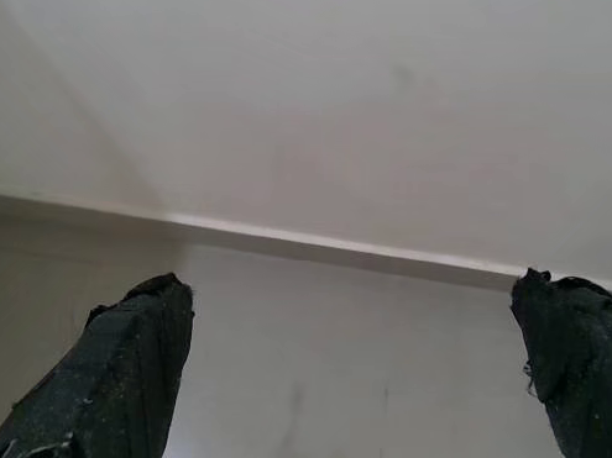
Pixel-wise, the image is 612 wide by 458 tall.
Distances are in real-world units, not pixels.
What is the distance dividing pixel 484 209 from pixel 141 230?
608 mm

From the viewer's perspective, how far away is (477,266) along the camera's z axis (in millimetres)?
888

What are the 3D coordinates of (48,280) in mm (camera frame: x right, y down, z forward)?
(-443, 90, 865)

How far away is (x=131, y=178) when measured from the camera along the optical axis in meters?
0.857

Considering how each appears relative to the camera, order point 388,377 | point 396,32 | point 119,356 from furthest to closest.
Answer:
point 388,377, point 396,32, point 119,356

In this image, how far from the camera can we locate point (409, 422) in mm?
808

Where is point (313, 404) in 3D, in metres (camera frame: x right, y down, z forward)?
(0.012, 0.287, 0.815)

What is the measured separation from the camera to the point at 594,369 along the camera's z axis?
7.3 cm

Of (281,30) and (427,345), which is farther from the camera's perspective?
(427,345)

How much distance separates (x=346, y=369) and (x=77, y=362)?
0.799 m

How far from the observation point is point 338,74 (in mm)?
617

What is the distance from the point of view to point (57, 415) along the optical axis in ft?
0.198

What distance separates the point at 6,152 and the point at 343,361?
66.9 cm

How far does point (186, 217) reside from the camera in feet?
2.998

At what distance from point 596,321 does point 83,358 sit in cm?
7.7

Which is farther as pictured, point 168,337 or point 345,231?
point 345,231

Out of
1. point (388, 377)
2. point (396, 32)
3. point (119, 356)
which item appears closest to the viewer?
point (119, 356)

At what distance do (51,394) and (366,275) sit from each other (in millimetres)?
855

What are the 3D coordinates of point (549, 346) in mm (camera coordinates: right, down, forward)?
(42, 20, 85)

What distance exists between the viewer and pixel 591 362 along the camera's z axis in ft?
0.241

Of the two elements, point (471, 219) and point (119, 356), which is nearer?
point (119, 356)

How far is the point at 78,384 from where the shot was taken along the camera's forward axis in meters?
0.065

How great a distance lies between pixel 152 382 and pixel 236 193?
2.601 feet
